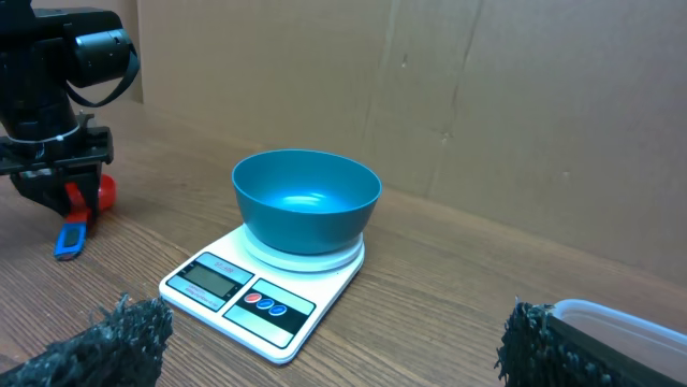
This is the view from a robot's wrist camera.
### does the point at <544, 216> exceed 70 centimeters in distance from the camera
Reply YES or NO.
NO

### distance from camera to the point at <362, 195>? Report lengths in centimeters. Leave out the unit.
43.1

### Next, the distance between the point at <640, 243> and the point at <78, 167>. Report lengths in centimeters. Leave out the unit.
73.5

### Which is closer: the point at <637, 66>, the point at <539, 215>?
point at <637, 66>

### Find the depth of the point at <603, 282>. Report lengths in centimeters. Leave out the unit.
47.0

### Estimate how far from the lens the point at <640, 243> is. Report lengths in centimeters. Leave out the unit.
50.8

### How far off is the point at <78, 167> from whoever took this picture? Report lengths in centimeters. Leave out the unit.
35.8

